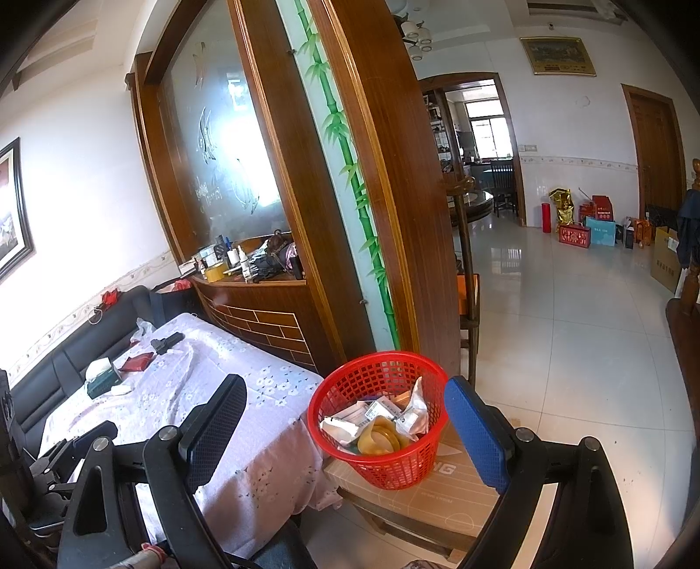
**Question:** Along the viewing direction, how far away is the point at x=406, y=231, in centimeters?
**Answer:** 48 cm

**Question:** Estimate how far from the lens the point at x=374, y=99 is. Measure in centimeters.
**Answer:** 37 cm

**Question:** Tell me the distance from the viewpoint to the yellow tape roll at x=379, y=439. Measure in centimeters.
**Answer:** 33 cm

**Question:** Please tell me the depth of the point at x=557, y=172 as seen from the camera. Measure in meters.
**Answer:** 2.37 m

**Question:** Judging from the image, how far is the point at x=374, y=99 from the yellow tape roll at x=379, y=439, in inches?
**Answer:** 21 in

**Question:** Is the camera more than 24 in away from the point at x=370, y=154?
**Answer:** Nope

